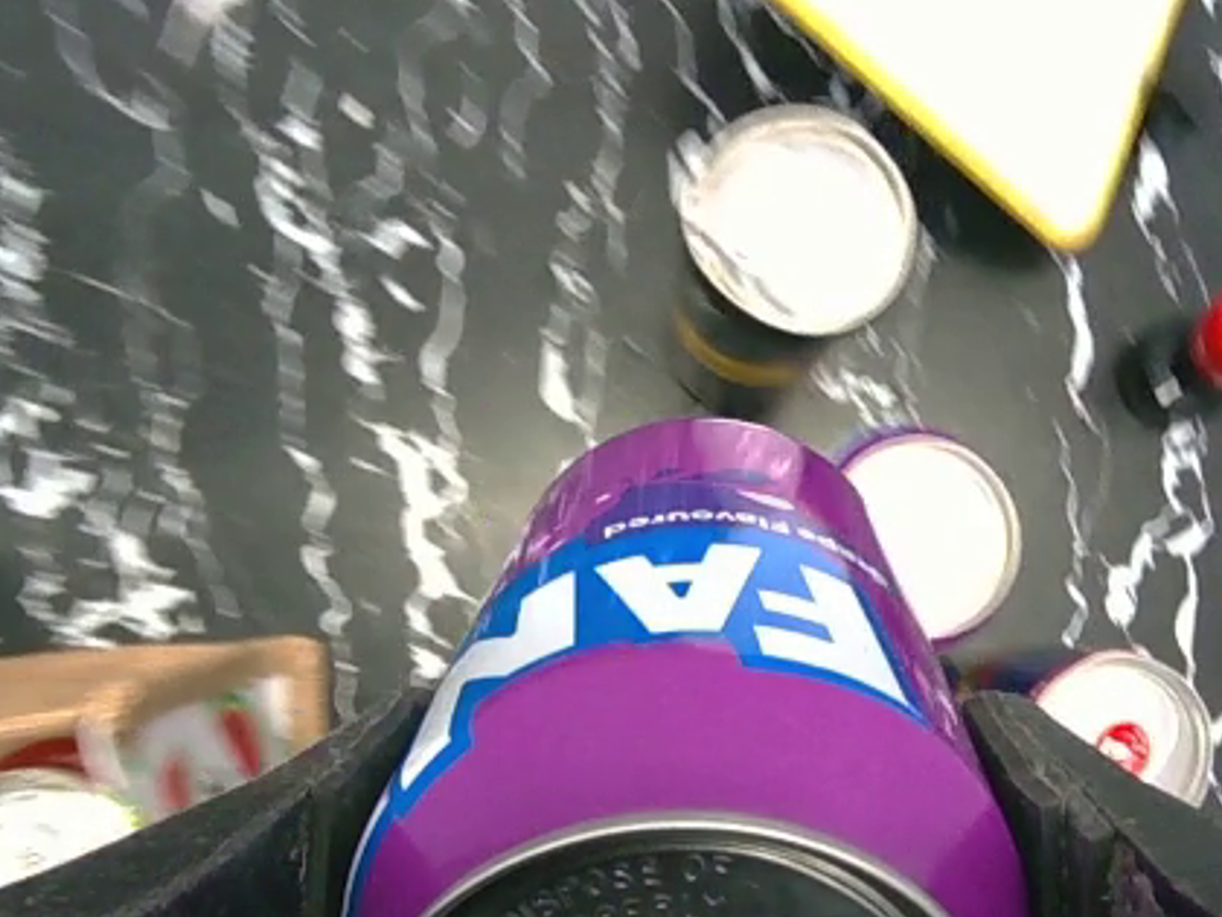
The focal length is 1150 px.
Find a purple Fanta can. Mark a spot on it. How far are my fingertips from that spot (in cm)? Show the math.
Where the fingertips would meet: at (710, 713), depth ~ 14.9 cm
Purple Fanta can: at (691, 906), depth ~ 8.9 cm
Forward = object depth - fingertip depth = 8.9 - 14.9 = -6.0 cm
Right of the fingertips ~ 0.2 cm
Down from the fingertips ~ 0.8 cm
Total distance = sqrt(forward**2 + right**2 + down**2) = sqrt((-6.0)**2 + 0.2**2 + 0.8**2) = 6.1 cm
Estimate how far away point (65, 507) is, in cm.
39.4
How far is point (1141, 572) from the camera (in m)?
0.438
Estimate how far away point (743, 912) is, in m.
0.090
